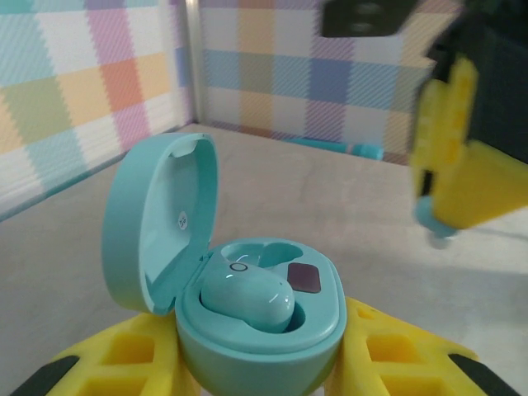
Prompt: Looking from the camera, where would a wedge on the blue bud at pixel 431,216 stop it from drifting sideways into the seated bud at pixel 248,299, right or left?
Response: Left.

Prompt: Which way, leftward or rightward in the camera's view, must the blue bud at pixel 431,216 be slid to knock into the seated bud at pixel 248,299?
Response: Leftward.

